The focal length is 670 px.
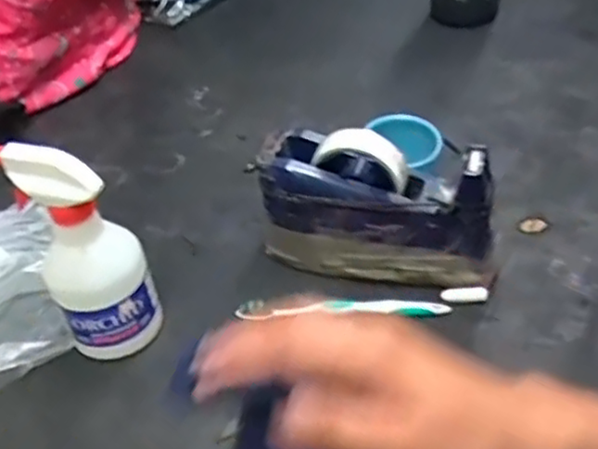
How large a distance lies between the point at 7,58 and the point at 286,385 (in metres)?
0.68

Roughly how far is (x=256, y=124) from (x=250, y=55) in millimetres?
214

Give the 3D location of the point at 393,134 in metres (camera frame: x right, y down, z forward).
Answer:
(0.092, -0.088, 0.653)

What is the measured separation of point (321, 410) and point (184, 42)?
2.741 ft

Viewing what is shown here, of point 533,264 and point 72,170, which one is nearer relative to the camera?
point 72,170

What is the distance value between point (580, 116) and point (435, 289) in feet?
1.07

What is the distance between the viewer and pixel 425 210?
55.0 cm

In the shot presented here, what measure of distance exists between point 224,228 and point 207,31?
1.473 feet

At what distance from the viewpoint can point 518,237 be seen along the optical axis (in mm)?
624

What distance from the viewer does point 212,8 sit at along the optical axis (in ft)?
3.33

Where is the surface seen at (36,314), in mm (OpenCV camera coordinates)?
(-240, 83, 612)

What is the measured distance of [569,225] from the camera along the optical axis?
638 millimetres

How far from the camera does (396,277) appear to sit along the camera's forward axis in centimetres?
59.7

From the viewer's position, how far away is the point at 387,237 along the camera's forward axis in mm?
575

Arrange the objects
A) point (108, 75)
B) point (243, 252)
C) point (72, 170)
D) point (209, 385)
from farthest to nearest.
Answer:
point (108, 75)
point (243, 252)
point (72, 170)
point (209, 385)

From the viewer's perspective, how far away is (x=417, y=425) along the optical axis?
0.27m

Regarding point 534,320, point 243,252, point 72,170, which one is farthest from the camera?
point 243,252

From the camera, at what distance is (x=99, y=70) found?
36.43 inches

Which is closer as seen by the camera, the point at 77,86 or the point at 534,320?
the point at 534,320

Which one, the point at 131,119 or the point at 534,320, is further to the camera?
the point at 131,119

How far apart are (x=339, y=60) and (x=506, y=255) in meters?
0.42

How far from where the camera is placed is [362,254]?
591 mm

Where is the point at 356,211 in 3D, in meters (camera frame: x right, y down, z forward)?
(0.048, -0.011, 0.567)
